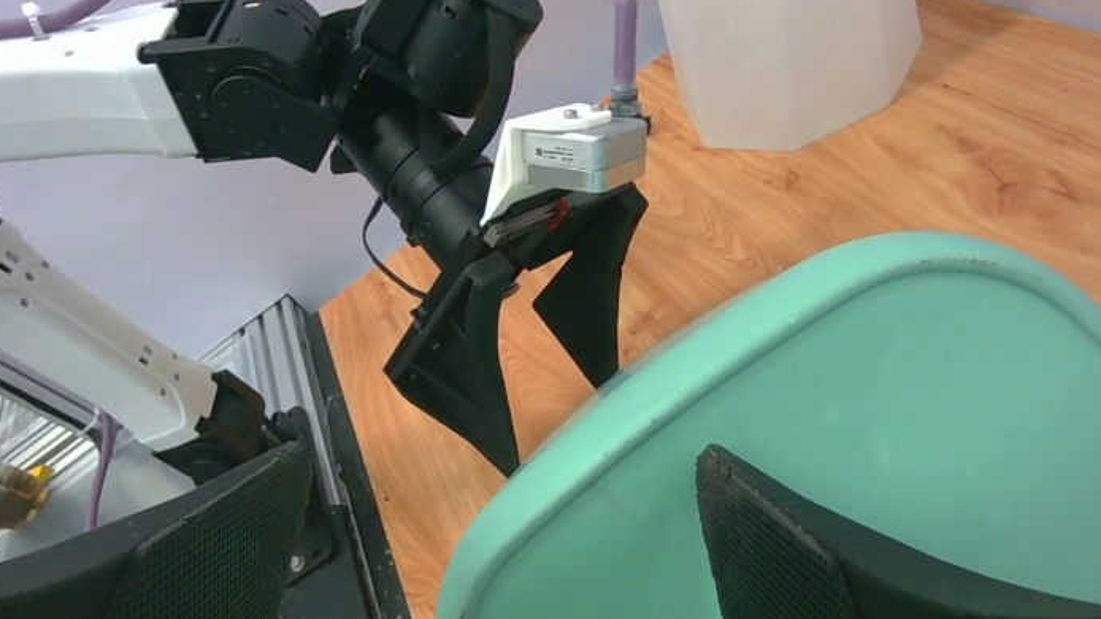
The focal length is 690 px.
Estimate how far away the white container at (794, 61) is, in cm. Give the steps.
Actual span ≈ 19.8 cm
Edges: (675, 72), (906, 72)
Span in pixels = 906 - 675 = 231 px
Depth = focal length × actual span / span in pixels = 690 × 19.8 / 231 = 59.1 cm
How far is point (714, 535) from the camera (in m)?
0.134
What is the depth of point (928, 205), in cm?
51.8
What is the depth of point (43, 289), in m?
0.437
